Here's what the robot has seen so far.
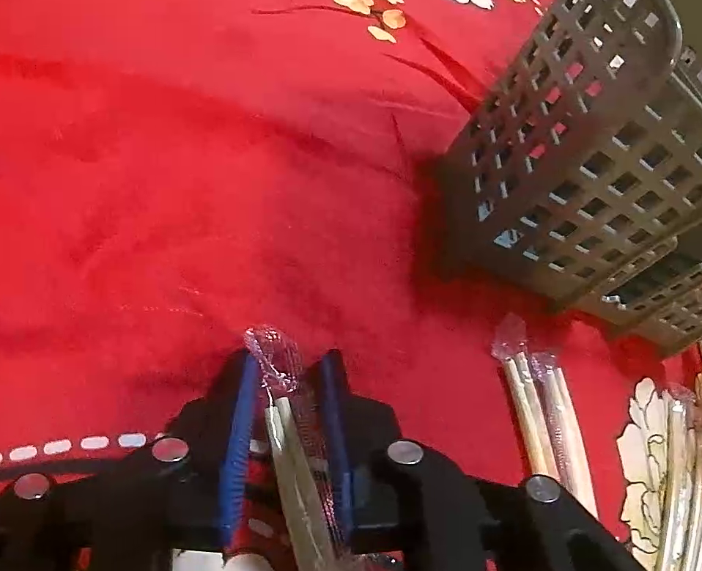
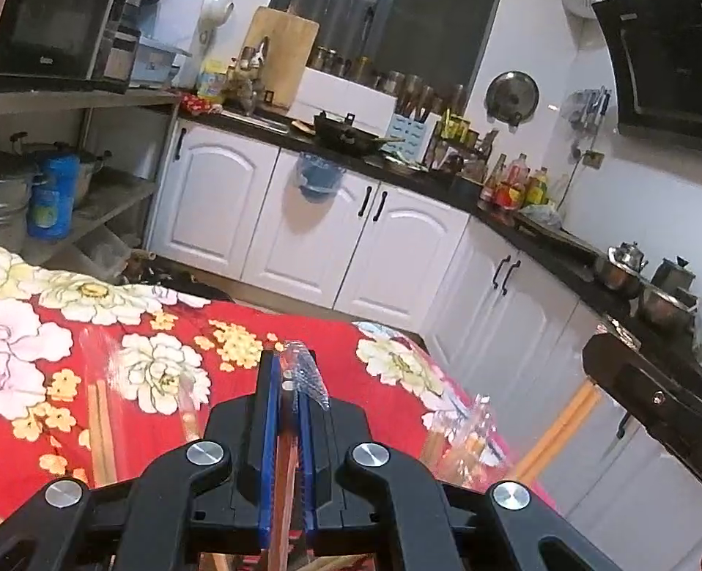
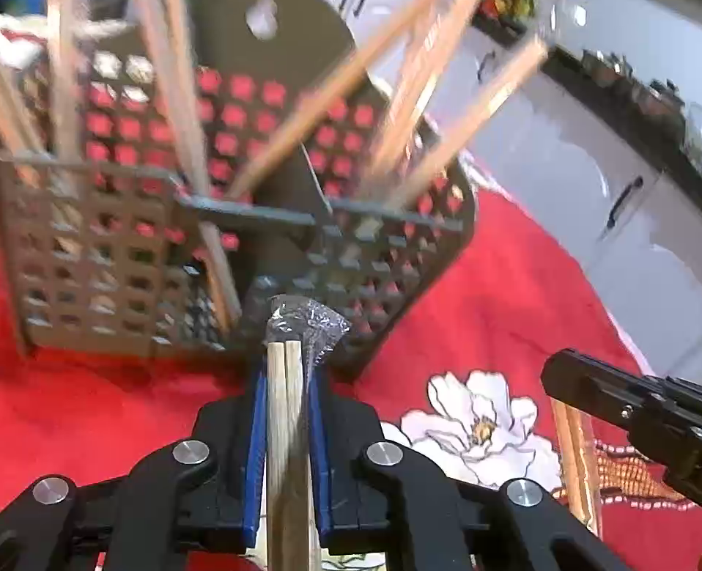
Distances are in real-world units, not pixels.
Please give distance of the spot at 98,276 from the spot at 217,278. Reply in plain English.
Estimated: 4.7cm.
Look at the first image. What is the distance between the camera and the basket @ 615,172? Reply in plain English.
It's roughly 11.7cm from the lens.
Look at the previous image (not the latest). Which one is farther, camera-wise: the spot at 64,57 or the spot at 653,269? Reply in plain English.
The more distant is the spot at 653,269.
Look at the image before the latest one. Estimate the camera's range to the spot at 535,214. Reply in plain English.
Somewhere near 192.1cm.
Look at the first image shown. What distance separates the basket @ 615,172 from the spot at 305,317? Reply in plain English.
The distance is about 10.4cm.
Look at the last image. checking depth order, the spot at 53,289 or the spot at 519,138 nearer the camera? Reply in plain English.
It looks like the spot at 53,289 is nearer.
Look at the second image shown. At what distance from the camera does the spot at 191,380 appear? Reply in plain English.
Roughly 43.0cm from the viewpoint.
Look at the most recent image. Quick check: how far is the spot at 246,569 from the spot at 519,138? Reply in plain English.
The distance is about 125.6cm.
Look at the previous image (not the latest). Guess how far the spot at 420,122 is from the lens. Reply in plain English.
218.0cm from the camera.
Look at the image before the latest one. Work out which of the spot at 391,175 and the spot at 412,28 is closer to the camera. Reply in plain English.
The spot at 391,175.
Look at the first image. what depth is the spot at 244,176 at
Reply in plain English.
Close to 13.9cm.
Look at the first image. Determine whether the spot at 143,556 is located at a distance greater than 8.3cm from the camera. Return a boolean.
False
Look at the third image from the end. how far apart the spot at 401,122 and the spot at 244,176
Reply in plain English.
I'd say 8.4cm.
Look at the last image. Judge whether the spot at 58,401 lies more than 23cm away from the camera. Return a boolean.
False
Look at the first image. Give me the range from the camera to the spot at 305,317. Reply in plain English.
I'd estimate 12.8cm.
